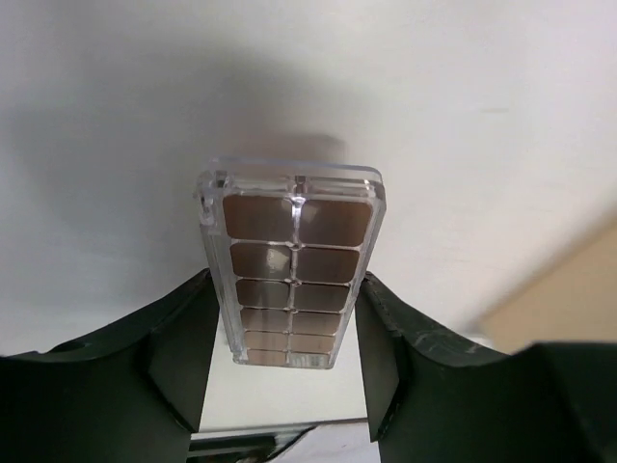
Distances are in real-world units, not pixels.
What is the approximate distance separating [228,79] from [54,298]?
0.115 meters

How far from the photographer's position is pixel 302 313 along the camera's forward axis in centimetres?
13.7

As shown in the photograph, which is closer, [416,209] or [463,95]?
[463,95]

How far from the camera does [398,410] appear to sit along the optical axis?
3.23 inches

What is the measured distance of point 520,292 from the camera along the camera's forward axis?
0.225 m

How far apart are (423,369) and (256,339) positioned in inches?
3.86

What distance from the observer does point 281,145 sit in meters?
0.116

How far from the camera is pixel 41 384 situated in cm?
4.8

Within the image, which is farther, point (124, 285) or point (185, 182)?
point (124, 285)

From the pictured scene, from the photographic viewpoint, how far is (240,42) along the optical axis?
9.2 centimetres

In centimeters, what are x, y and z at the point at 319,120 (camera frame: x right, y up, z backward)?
(0.5, 3.4, -11.2)

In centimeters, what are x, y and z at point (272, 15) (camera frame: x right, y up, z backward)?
(-0.7, 5.2, -8.8)

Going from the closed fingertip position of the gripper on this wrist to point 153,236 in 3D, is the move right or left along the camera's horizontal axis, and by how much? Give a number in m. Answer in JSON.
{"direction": "left", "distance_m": 0.047}

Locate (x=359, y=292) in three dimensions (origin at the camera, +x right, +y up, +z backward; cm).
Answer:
(2.1, -2.1, -13.7)

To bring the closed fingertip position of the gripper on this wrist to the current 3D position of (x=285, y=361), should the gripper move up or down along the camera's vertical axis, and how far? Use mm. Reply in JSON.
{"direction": "down", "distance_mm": 39}

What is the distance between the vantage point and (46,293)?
0.146 metres

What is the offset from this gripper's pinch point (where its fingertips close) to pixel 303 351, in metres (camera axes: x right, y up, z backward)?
(0.006, -0.033, -0.013)

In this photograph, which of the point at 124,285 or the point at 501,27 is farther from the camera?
the point at 124,285

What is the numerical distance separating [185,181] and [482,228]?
0.128 m

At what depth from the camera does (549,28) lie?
104 mm

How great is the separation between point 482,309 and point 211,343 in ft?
0.577

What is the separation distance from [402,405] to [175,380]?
5.5 centimetres

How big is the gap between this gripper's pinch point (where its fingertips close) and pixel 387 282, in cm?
6.2

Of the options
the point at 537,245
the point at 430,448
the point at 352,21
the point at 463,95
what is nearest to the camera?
the point at 430,448

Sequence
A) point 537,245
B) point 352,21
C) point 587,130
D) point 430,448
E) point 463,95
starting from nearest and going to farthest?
point 430,448 → point 352,21 → point 463,95 → point 587,130 → point 537,245

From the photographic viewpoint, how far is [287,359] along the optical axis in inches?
6.57

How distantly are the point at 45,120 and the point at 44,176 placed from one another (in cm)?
1.9
